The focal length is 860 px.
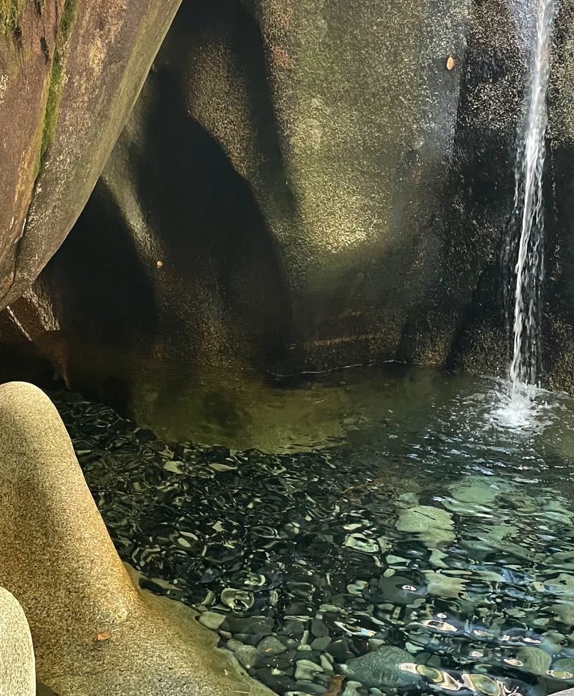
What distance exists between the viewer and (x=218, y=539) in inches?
185

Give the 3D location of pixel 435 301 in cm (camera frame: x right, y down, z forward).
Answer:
(130, -41, 753)

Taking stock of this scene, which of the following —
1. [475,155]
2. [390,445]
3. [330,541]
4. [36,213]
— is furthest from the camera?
[475,155]

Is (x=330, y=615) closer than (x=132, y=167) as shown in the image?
Yes

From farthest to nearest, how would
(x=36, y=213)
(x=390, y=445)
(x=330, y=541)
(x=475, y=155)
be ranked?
(x=475, y=155) > (x=390, y=445) > (x=330, y=541) > (x=36, y=213)

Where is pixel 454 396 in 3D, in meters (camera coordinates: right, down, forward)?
(1.36, 0.39, 6.98)

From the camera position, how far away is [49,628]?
150 inches

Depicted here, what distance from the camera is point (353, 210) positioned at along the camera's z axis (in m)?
6.85

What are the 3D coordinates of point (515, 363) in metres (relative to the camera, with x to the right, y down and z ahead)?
(1.95, 0.13, 7.37)

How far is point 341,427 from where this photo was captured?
20.5 ft

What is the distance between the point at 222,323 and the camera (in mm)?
7251

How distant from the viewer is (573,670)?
12.3 feet

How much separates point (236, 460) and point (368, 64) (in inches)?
130

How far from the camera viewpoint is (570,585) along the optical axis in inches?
171

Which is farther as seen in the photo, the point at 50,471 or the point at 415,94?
the point at 415,94

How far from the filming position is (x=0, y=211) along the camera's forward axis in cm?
324

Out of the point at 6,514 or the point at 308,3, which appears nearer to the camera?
the point at 6,514

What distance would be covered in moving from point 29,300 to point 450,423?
343cm

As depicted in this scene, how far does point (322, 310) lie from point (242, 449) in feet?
6.07

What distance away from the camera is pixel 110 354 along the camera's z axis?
714 centimetres

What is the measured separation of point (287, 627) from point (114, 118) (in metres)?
2.64

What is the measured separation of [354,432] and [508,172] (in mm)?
2613

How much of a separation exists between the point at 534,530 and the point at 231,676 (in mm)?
2071
